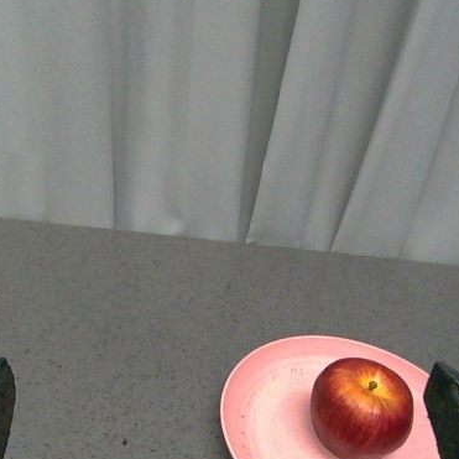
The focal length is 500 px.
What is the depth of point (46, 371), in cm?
49.5
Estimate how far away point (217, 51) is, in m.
0.60
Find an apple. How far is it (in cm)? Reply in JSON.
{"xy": [361, 402], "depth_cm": 38.1}
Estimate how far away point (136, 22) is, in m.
0.60
